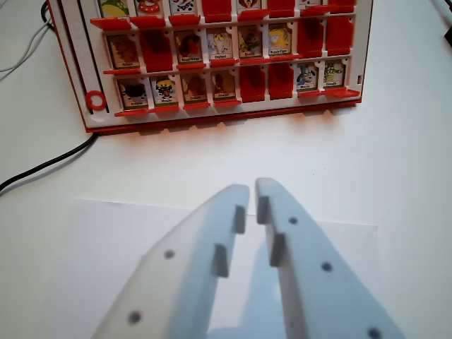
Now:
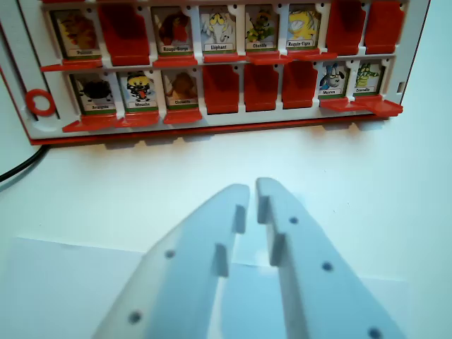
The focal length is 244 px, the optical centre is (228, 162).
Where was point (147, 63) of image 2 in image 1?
[171, 69]
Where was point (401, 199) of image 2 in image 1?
[368, 164]
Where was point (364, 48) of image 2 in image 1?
[326, 51]
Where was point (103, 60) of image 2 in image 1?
[141, 68]
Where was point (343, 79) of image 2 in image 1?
[314, 76]
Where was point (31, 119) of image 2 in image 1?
[88, 112]
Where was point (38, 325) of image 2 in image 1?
[92, 260]
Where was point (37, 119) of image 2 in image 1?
[92, 113]
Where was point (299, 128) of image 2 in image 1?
[285, 115]
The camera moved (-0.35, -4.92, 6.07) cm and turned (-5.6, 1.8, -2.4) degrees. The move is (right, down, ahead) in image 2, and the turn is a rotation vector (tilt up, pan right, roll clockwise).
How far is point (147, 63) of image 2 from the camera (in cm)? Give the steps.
Same point in image 1: (171, 69)
Lens distortion: small
With the camera's turn undone = (171, 69) rotated by (5.6, -1.8, 2.4) degrees = (165, 37)
Parallax in y = 37 - 63 = -26 px
Pixels from centre = 37 - 162 = -125 px
Depth = (focal length · move down - pixels from centre · move ahead) / parallax = (244 · (-4.92) - (-125) · 6.07) / (-26) = (-1200.48 - (-758.75)) / (-26) = -441.73 / (-26) = 17.0 cm
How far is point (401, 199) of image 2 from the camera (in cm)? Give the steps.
Same point in image 1: (368, 164)
Lens distortion: small
With the camera's turn undone = (368, 164) rotated by (5.6, -1.8, 2.4) degrees = (359, 146)
Parallax in y = 146 - 199 = -53 px
Pixels from centre = 146 - 162 = -16 px
Depth = (focal length · move down - pixels from centre · move ahead) / parallax = (244 · (-4.92) - (-16) · 6.07) / (-53) = (-1200.48 - (-97.12)) / (-53) = -1103.36 / (-53) = 20.8 cm
